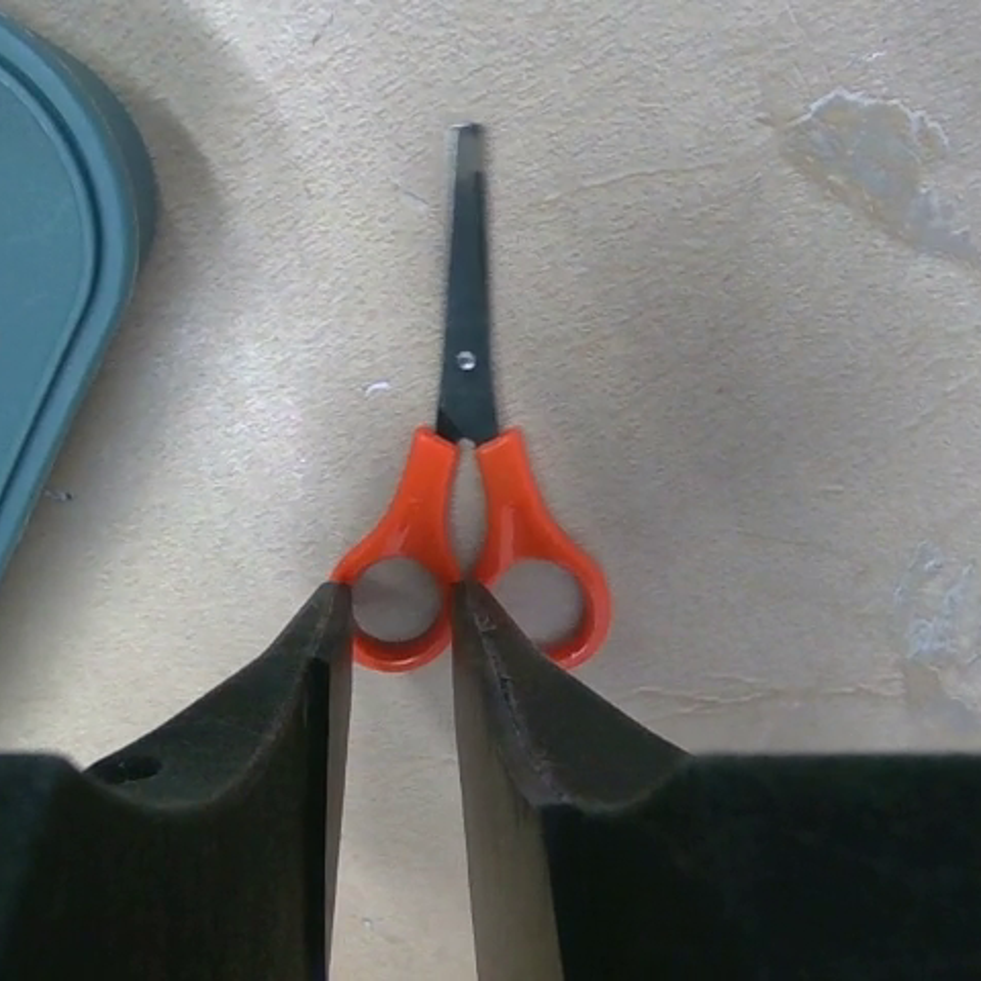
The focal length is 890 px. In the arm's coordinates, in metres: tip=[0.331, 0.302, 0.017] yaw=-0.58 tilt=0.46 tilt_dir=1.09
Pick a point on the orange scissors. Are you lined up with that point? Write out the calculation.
Orange scissors: at (524, 532)
Going straight down, the gripper lands at: (402, 582)
Gap right in the image ~ 0.020 m
Gap up in the image ~ 0.011 m
Image right, in the arm's axes = (cos(yaw), sin(yaw)) = (cos(-0.58), sin(-0.58)) = (0.836, -0.548)
Image up, in the arm's axes = (-sin(yaw), cos(yaw)) = (0.548, 0.836)
Move = gap right * image right + gap up * image up = 0.020 * (0.836, -0.548) + 0.011 * (0.548, 0.836) = (0.023, -0.002) m
Target = tip + move = (0.331, 0.302) + (0.023, -0.002) = (0.354, 0.300) m
Distance to move = sqrt(0.023**2 + (-0.002)**2) = 0.023 m
Lined up (within 0.02 m)? 0.023 >= 0.02, so no
